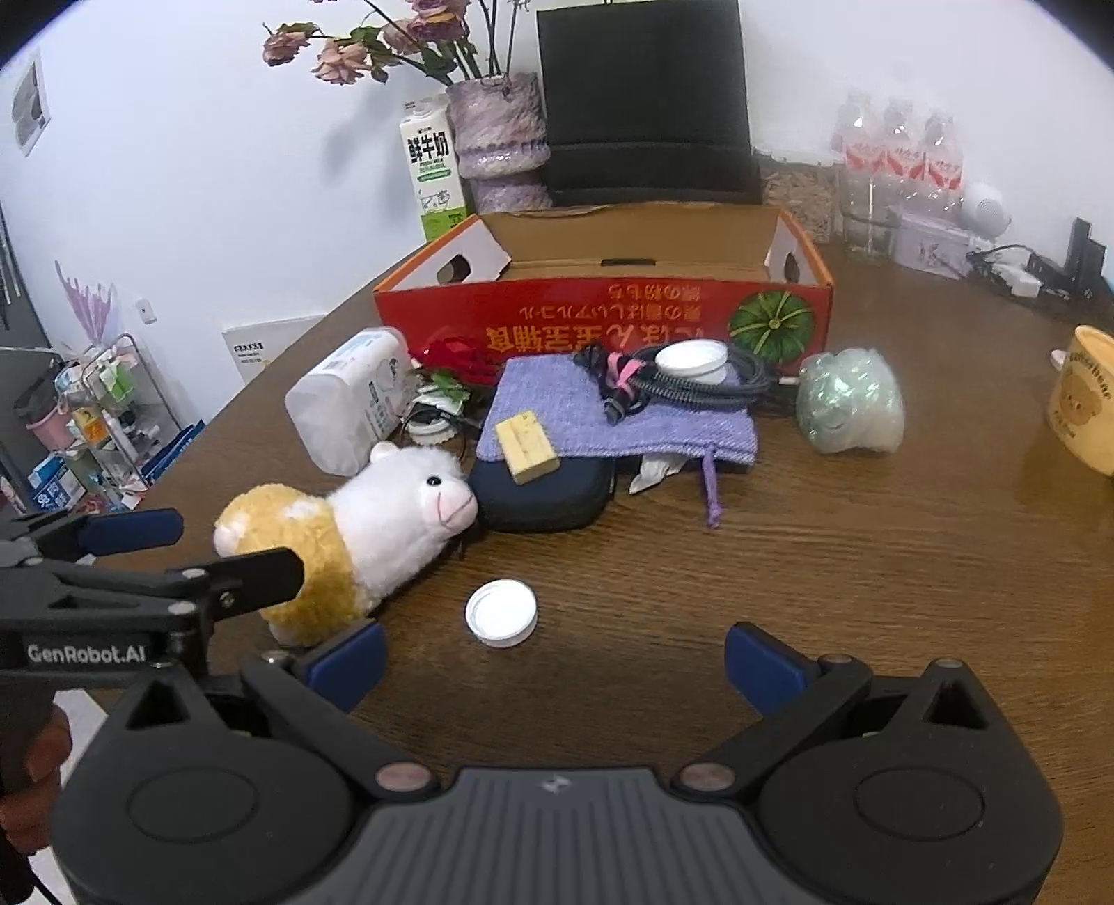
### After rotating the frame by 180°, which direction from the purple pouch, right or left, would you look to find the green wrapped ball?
Left

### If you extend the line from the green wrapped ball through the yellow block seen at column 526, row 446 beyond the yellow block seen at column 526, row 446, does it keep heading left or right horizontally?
Left

